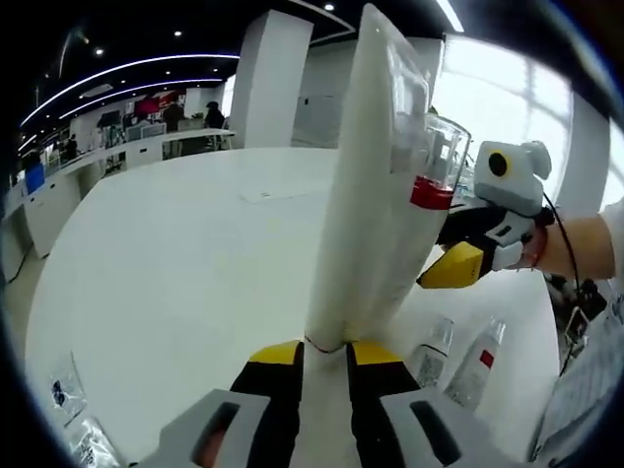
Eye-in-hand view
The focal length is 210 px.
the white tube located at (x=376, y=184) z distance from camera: 7 cm
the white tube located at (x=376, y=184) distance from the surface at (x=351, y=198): 1 cm
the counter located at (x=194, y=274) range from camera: 19 cm
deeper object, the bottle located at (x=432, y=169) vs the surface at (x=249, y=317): the surface at (x=249, y=317)
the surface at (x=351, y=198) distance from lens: 7 cm
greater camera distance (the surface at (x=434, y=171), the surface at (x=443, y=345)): the surface at (x=443, y=345)
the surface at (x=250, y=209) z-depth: 33 cm
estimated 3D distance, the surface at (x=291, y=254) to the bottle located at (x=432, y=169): 19 cm
